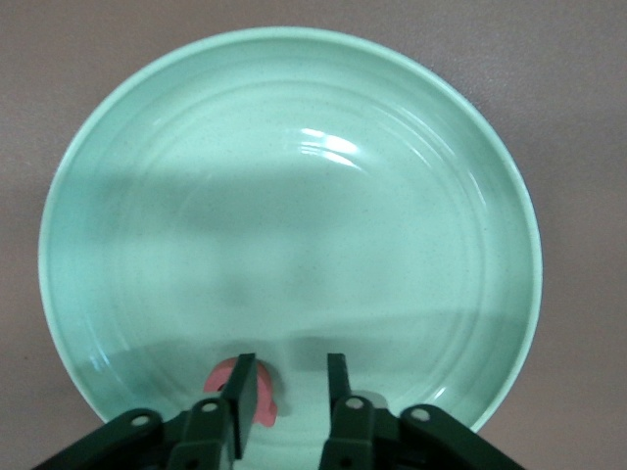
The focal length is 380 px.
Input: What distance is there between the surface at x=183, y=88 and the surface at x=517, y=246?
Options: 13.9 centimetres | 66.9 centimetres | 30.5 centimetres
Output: 13.9 centimetres
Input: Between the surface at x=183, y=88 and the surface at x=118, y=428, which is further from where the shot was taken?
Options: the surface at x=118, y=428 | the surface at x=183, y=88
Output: the surface at x=183, y=88
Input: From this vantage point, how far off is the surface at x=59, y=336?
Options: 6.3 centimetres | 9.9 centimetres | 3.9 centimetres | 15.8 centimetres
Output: 15.8 centimetres
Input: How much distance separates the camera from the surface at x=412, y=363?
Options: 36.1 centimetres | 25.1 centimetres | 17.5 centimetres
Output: 17.5 centimetres
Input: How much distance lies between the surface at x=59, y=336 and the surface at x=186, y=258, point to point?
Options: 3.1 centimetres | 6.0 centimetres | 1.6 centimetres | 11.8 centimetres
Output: 6.0 centimetres
